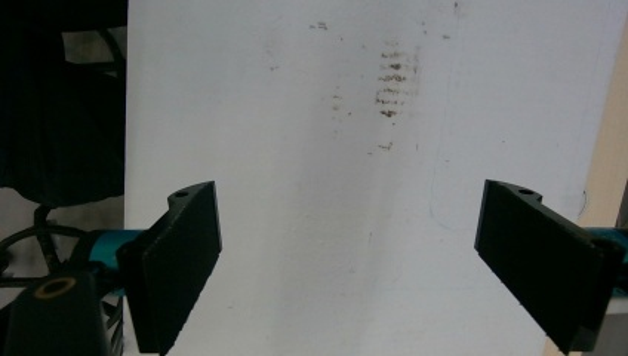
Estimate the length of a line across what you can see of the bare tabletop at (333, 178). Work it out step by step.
Actual span ≈ 47.7 cm
Endpoints: (126, 178), (585, 178)
Span in the image = 585 − 126 = 459 px
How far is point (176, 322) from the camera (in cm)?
7.5
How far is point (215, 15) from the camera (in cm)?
26.6
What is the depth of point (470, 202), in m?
0.340
